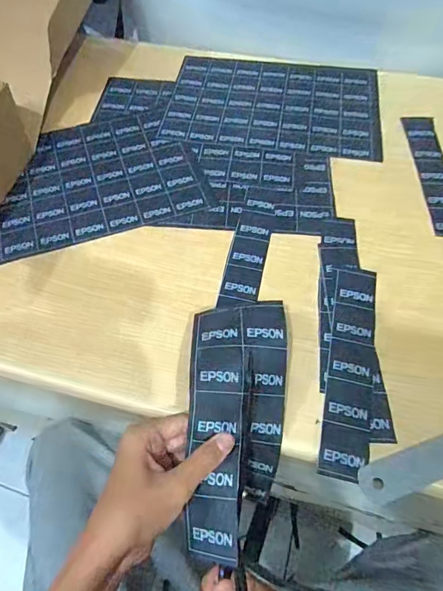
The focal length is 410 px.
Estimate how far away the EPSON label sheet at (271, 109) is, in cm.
57.9
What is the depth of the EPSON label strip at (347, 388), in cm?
37.3
